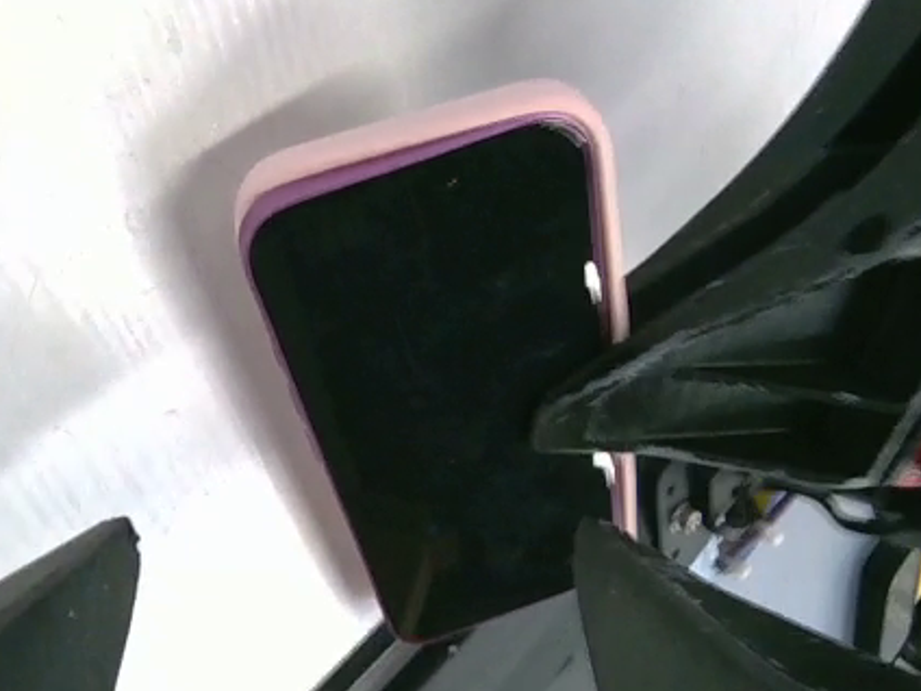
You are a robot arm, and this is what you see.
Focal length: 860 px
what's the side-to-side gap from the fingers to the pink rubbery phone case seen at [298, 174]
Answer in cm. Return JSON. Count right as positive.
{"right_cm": -1.0}

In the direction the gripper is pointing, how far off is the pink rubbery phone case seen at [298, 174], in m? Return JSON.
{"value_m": 0.058}

